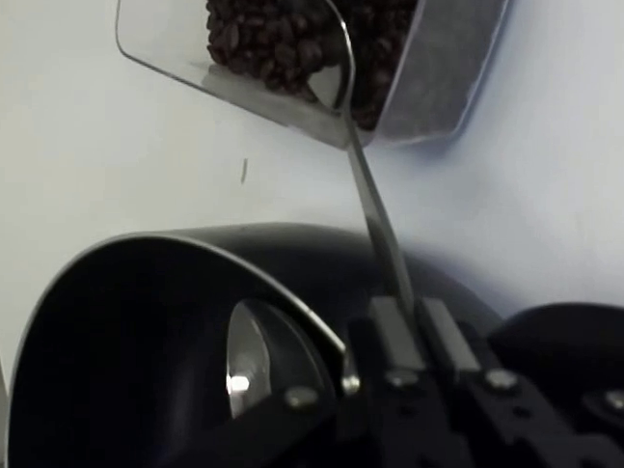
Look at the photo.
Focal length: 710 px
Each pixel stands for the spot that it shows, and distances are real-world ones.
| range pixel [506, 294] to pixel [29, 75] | 38 cm |
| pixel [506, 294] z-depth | 26 cm |
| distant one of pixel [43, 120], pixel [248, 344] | pixel [43, 120] |
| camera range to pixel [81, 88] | 45 cm |
